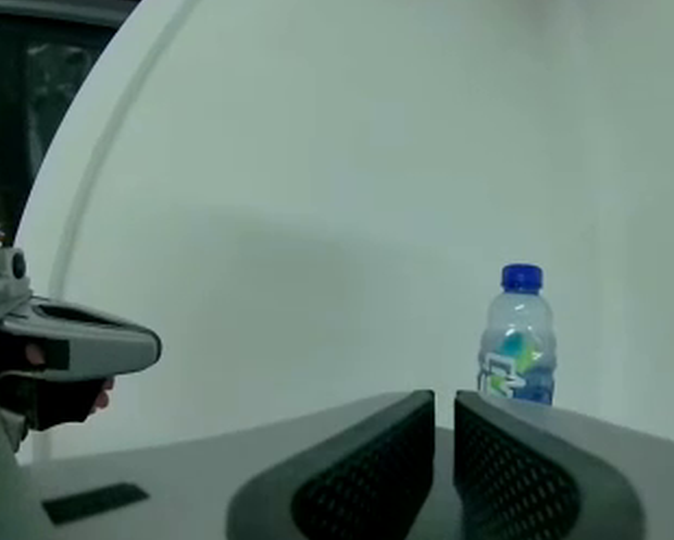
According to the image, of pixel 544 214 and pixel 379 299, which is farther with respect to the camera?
pixel 544 214

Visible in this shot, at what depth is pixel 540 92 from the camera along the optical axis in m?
0.707

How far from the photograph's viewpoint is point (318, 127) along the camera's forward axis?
595 millimetres

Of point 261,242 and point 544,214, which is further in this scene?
point 544,214

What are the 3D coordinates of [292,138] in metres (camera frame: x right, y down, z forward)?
(-0.088, -0.233, 0.584)

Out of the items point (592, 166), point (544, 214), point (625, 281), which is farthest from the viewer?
point (544, 214)

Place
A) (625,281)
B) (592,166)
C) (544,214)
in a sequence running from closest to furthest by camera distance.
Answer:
(625,281)
(592,166)
(544,214)

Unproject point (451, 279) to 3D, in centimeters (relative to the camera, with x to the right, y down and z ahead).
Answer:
(21.0, 2.1, 58.8)

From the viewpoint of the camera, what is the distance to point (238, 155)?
22.21 inches

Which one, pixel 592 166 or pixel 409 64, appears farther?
pixel 409 64

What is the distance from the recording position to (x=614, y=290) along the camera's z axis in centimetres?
47.0

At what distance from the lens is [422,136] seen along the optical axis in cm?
62.7

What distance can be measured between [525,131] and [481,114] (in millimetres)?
131

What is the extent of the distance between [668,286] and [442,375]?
445mm

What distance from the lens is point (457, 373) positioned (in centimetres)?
56.1

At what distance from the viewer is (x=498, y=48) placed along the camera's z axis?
0.710 metres

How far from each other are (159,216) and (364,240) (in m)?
0.337

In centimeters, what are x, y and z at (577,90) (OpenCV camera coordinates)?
(57.6, -45.6, 59.4)

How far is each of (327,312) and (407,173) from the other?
30.1 cm

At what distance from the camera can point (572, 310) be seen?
0.541 m

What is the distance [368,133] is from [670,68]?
675 mm

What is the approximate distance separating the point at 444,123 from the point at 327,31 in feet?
1.093

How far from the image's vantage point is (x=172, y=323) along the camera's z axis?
1.679ft
